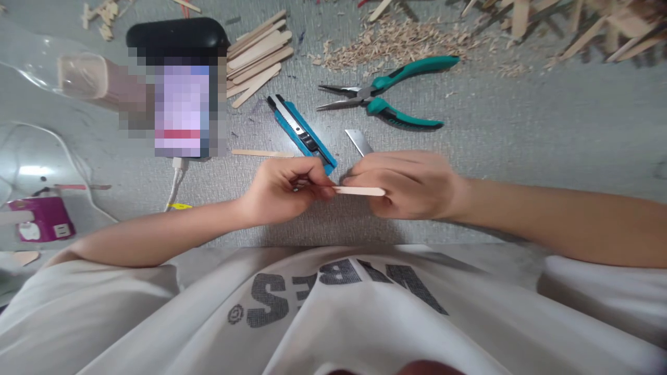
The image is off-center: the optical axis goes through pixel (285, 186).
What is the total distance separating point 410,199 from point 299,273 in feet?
0.578

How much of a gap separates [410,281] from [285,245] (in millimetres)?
156

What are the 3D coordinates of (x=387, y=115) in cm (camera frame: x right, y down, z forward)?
(12.6, -11.6, 20.6)

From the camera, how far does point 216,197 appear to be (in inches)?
10.24

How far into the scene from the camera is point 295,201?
0.156m

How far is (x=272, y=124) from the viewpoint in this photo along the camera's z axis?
0.760 ft

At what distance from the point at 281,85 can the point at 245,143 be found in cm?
11.0

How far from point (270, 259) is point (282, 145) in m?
0.217

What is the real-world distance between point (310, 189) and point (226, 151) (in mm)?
152

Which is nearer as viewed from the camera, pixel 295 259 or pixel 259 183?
pixel 259 183

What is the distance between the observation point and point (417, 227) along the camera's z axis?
0.235m

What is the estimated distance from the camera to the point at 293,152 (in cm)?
23.4

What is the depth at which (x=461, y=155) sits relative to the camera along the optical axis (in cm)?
21.5

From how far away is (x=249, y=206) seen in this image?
0.169 meters

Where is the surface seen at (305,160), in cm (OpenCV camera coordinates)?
(1.9, -3.3, 15.7)

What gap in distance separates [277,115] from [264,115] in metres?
0.023

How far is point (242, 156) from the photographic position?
244mm

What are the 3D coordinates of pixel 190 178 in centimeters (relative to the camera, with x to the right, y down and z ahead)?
(-14.6, -1.9, 26.0)

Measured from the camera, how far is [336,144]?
8.92 inches
